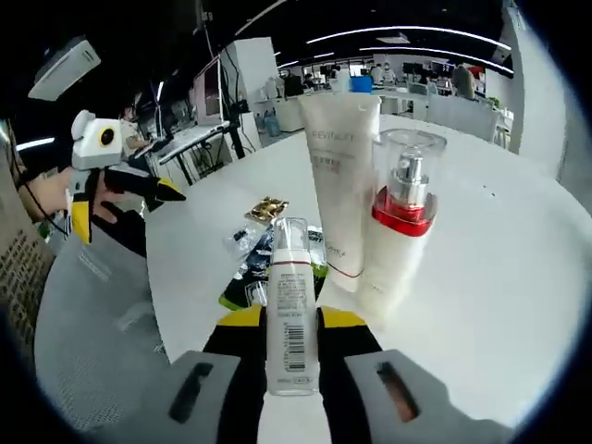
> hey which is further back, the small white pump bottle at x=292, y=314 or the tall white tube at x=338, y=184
tall white tube
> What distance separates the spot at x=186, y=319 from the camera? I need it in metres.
0.203
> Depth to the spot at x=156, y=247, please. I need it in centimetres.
33.9
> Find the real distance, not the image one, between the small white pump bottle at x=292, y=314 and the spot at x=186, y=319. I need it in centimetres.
19.4
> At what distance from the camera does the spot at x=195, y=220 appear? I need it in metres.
0.384
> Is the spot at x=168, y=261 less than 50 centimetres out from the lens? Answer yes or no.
Yes
